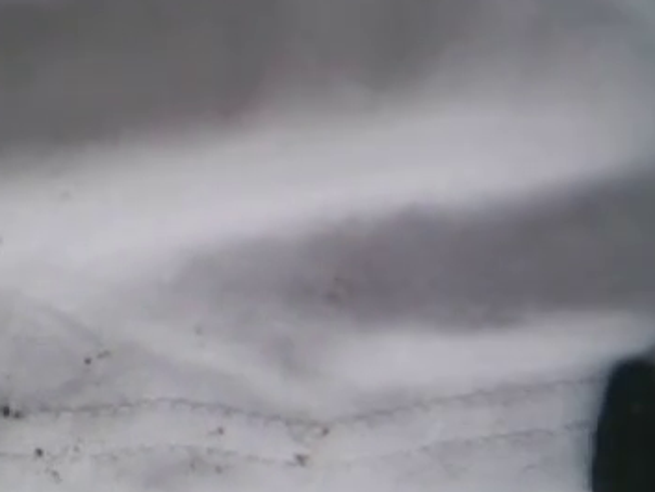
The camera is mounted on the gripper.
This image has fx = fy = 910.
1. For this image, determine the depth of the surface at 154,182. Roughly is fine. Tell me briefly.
The surface at 154,182 is at a depth of 11 cm.
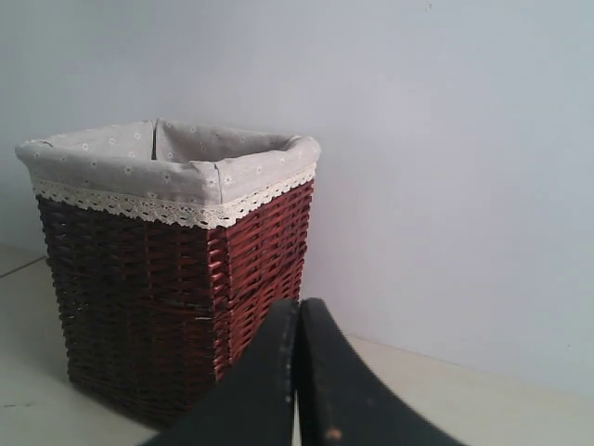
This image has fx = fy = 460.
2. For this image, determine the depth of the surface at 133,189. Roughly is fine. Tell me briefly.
The surface at 133,189 is at a depth of 47 cm.
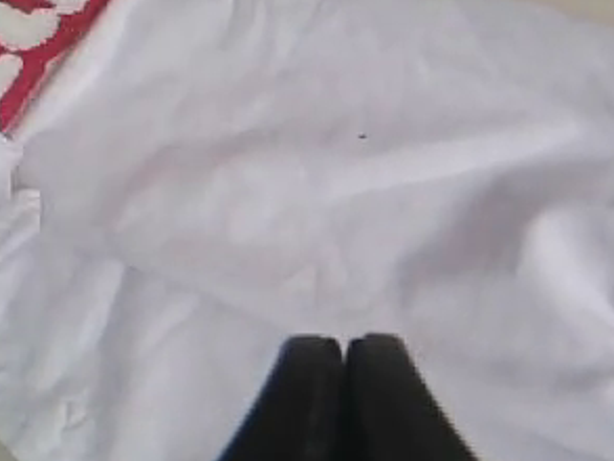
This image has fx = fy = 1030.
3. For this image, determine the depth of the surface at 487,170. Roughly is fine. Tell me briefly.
The surface at 487,170 is at a depth of 33 cm.
